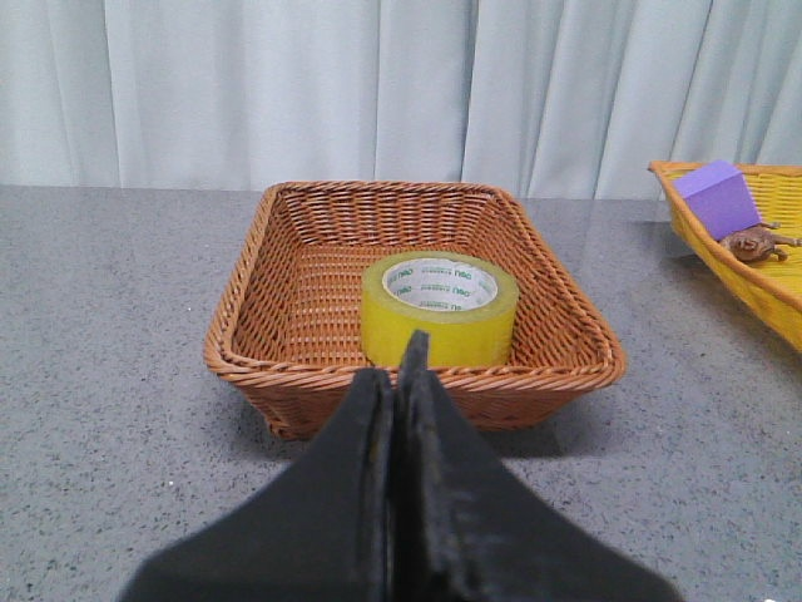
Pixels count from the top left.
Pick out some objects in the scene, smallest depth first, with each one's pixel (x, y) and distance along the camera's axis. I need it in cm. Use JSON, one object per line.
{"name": "brown basket", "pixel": [283, 330], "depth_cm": 46.1}
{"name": "yellow tape roll", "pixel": [466, 305], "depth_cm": 46.8}
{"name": "yellow basket", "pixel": [771, 287], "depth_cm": 46.8}
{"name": "brown turtle toy", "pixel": [755, 243], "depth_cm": 59.8}
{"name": "purple block", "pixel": [717, 192], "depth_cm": 61.9}

